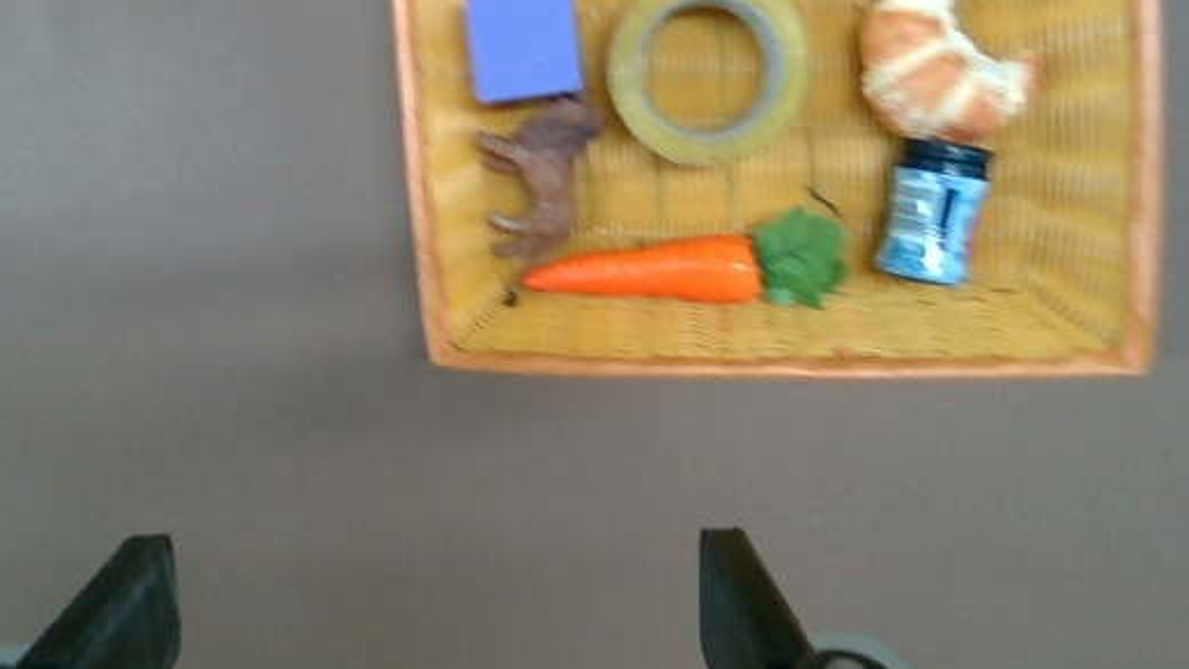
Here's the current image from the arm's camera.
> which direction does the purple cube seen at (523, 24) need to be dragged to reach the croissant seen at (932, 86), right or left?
Right.
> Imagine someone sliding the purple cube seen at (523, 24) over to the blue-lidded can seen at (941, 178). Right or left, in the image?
Right.
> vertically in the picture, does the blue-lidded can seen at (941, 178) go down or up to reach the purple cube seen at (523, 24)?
Up.
